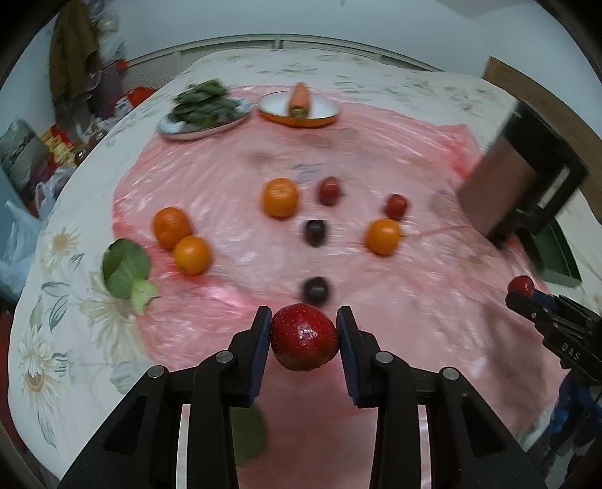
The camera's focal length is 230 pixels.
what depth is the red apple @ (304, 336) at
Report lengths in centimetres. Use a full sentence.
From the viewpoint of this photo, the red apple @ (304, 336) is 10 cm away.
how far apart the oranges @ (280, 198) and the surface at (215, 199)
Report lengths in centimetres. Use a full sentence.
As the crow flies, the oranges @ (280, 198) to the surface at (215, 199) is 8 cm.
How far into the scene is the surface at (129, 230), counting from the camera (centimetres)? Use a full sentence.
From where the picture was taken, the surface at (129, 230) is about 22 cm away.
